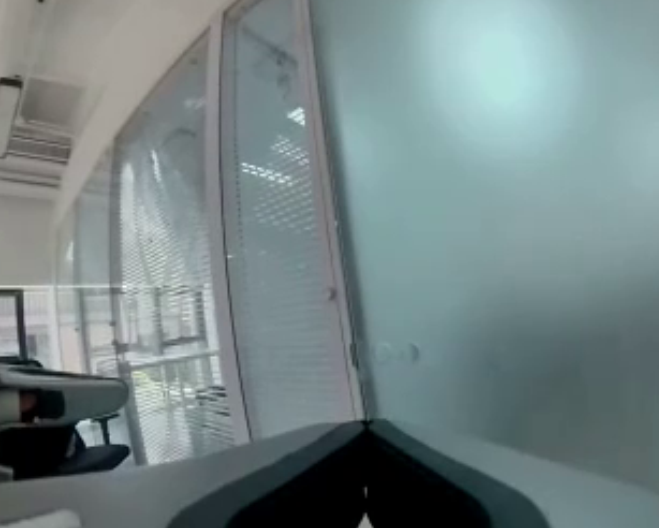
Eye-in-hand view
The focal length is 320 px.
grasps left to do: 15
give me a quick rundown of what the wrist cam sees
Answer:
The view is tilted and shows an indoor space, probably an office, with tall framed glass panels and slatted blinds. A smooth pale teal surface fills much of the right side, and the dark gripper is at the bottom. Part of a chair and some dark items are visible at the lower left.
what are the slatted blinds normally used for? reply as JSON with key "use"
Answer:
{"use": "controlling light and giving privacy"}
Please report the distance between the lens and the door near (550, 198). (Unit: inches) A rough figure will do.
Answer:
18
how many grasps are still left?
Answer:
There are 15 grasps left to do.
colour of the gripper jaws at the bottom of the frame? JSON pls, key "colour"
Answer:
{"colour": "black"}
